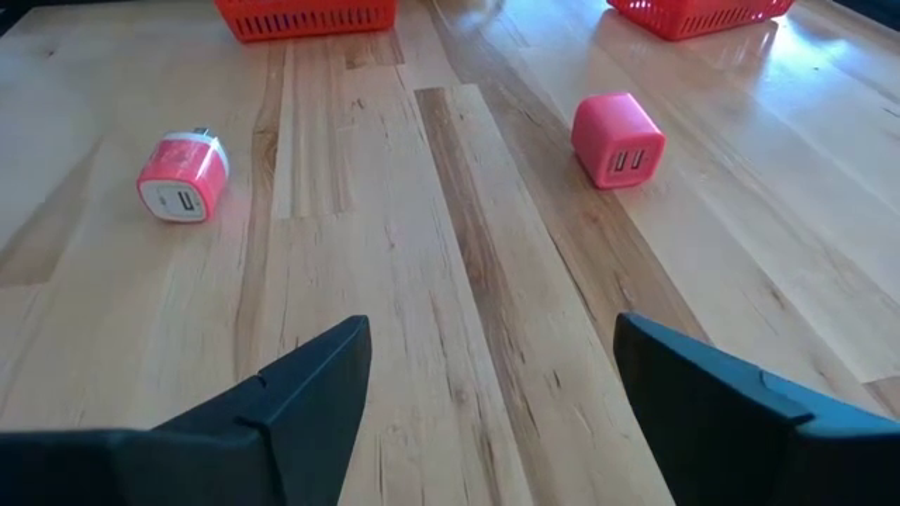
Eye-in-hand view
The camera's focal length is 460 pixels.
Query: How wide should I open the fingers to get around the pink cube charger at (616,135)? Reply in plain English.
Result: The span of the pink cube charger at (616,135) from edge to edge is 3.8 cm.
Query: So how far away from us is the pink cube charger at (616,135) in this picture? Reply in plain English.
Result: Seen from the camera, the pink cube charger at (616,135) lies at a depth of 22.0 cm.
